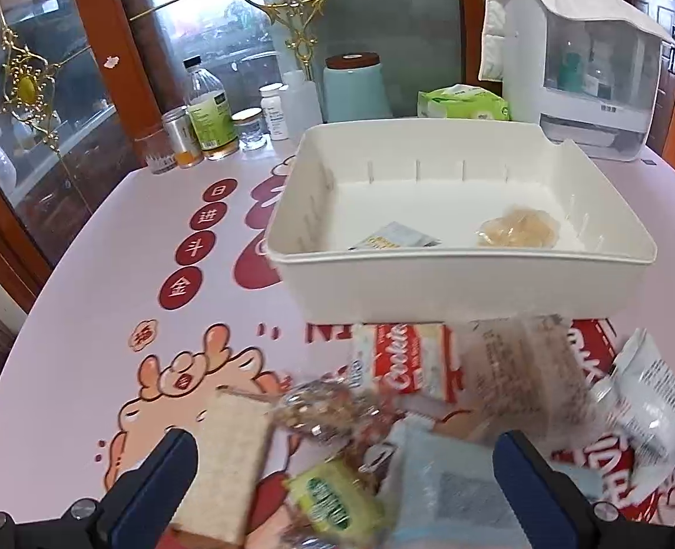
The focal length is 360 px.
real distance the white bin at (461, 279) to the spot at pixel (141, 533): 9.1 inches
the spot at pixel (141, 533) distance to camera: 2.3 inches
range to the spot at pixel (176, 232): 17.7 inches
